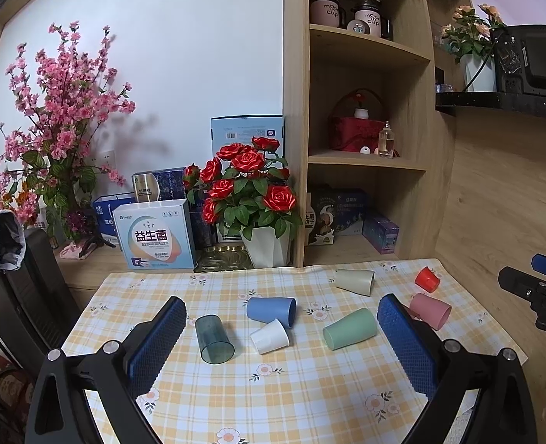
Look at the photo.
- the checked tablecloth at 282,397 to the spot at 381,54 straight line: 94.9 cm
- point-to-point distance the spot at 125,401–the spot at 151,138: 104.5 cm
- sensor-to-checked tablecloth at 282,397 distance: 34.8 cm
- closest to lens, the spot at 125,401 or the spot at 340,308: The spot at 125,401
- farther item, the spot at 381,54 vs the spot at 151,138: The spot at 151,138
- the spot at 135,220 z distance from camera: 70.7 cm
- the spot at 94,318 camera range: 48.7 cm
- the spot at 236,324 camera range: 52.9 cm
